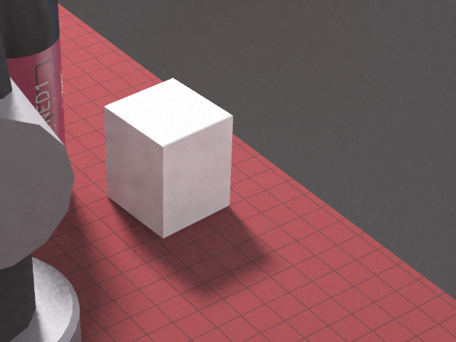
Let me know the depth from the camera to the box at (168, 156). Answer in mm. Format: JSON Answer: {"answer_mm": 809}
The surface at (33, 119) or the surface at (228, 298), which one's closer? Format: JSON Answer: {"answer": "surface at (33, 119)"}
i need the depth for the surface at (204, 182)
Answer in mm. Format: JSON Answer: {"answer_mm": 848}
